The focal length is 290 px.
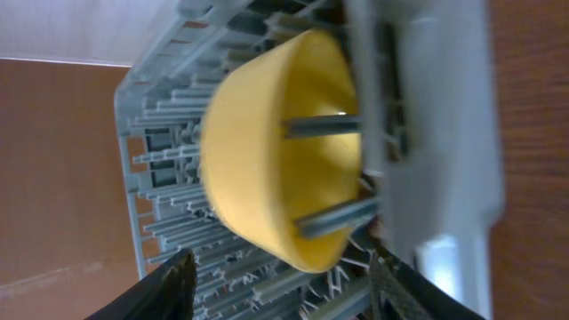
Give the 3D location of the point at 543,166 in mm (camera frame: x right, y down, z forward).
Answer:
(131, 3, 144)

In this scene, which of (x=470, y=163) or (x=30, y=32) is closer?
(x=470, y=163)

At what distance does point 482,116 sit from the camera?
15.6cm

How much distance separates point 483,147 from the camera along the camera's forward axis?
156mm

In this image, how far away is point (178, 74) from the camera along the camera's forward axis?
14.37 inches

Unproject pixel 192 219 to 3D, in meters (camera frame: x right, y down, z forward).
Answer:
(-0.159, 0.099, 0.493)

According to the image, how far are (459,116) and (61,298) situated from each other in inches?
29.42

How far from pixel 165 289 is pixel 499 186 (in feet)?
0.572

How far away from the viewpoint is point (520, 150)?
151 mm

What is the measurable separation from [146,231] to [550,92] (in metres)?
0.530

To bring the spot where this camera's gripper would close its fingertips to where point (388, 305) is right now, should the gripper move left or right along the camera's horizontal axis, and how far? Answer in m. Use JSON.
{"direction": "right", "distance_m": 0.030}

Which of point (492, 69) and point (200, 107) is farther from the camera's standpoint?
point (200, 107)

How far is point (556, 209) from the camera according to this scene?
0.142 meters

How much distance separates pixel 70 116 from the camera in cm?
59.2

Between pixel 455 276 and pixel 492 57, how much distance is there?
0.386 ft

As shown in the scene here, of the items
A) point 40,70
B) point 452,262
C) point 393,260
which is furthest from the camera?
point 40,70

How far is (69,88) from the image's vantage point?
0.592 metres

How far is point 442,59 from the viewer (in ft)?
0.449

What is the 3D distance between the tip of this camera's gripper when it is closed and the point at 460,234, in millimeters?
102

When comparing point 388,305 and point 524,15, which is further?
point 524,15

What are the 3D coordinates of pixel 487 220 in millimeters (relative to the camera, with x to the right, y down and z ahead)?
(117, 35, 166)

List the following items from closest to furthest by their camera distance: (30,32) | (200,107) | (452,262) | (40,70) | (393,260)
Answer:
(393,260) → (452,262) → (200,107) → (30,32) → (40,70)

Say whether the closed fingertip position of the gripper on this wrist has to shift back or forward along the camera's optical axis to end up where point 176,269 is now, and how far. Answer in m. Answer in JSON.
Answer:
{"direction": "back", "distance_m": 0.018}

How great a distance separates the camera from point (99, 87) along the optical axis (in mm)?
624

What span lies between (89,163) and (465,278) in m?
0.691

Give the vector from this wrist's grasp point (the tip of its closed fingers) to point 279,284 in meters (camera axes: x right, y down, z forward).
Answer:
(-0.003, 0.056, 0.113)

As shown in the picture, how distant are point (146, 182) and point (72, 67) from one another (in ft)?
1.071
